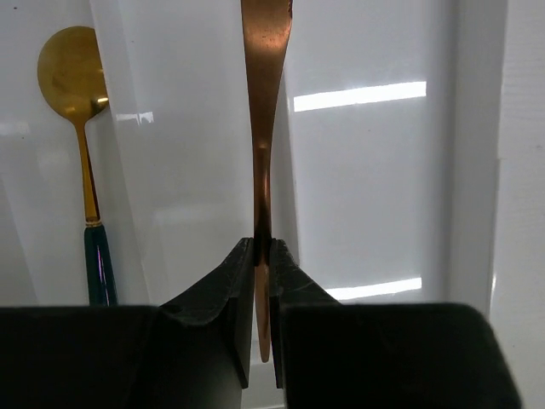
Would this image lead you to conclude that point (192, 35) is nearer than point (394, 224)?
Yes

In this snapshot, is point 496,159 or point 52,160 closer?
point 52,160

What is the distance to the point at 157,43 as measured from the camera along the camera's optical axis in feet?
0.563

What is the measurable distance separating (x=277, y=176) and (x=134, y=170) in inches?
3.13

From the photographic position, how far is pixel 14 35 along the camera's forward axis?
0.543ft

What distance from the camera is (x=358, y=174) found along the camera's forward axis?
198 millimetres

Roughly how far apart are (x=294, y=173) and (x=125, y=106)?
9.8 centimetres

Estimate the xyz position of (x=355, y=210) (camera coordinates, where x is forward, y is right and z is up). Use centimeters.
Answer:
(20.3, 4.9, 0.0)

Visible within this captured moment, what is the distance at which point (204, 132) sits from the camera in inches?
7.25

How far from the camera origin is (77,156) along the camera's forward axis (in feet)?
0.594

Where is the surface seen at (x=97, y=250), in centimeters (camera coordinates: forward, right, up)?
(18.3, -9.8, -2.3)

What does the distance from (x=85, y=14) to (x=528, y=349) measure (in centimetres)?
35.6

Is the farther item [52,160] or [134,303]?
[134,303]

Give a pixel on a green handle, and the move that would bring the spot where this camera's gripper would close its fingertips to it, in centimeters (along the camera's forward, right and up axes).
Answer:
(100, 266), offset (3.5, -9.2, -1.6)

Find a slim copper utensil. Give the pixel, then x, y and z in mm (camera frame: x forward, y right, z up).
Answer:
(265,102), at (111, -3, 35)

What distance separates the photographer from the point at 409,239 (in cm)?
21.1

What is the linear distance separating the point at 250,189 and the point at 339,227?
0.195 feet

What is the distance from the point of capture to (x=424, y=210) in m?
0.207

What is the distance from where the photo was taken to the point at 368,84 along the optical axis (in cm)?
18.6
